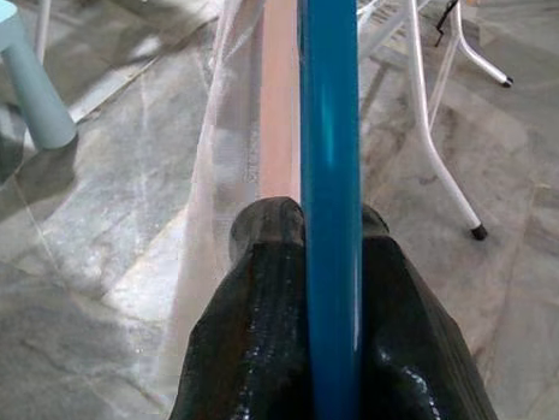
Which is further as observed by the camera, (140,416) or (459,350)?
(140,416)

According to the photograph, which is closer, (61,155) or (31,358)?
(31,358)

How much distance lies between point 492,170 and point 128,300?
2.744 ft

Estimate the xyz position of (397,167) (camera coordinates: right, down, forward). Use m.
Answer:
(0.262, -0.093, 1.076)

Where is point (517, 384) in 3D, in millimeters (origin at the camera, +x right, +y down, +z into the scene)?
(410, 300, 820)

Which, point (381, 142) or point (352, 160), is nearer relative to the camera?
point (352, 160)

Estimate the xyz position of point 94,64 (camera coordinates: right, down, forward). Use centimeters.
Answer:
(-43.1, -33.9, 114.9)

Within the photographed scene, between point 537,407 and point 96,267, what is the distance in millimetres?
790

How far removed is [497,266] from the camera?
0.954 meters

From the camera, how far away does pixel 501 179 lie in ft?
3.601

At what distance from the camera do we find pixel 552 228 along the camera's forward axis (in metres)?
1.032

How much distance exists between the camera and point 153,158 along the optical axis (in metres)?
1.007

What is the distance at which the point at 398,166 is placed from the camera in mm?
1079

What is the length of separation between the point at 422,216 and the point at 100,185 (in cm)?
64.9

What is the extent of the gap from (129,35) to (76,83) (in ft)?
0.688

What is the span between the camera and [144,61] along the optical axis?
3.849 ft

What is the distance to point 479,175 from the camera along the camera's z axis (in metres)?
1.096

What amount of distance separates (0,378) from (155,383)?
0.750 ft

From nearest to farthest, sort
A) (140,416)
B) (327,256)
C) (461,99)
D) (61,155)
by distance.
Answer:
(327,256)
(140,416)
(61,155)
(461,99)

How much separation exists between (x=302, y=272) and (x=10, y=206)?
977 mm

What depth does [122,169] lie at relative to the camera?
3.227ft

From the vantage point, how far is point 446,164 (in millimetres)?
1103

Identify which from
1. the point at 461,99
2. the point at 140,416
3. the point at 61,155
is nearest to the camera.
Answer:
the point at 140,416
